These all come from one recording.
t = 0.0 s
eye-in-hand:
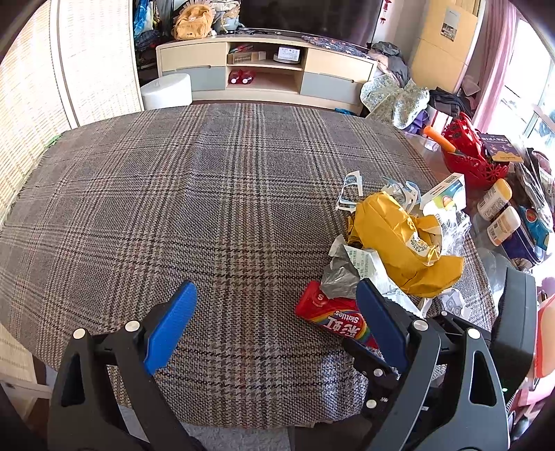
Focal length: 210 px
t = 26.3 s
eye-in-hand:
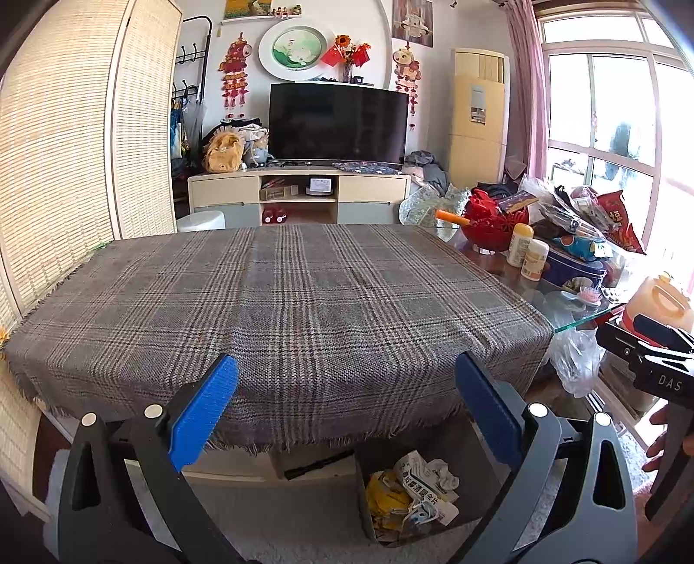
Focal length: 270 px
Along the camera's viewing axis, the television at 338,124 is 177.0 cm out.
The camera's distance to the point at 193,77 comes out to 141.3 cm.
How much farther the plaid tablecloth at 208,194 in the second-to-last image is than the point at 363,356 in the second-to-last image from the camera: 11.6 cm.
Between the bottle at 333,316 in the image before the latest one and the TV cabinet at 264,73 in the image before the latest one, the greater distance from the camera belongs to the TV cabinet.
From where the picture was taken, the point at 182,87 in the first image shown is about 96.2 cm away.
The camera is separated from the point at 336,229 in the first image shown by 24.3 cm.
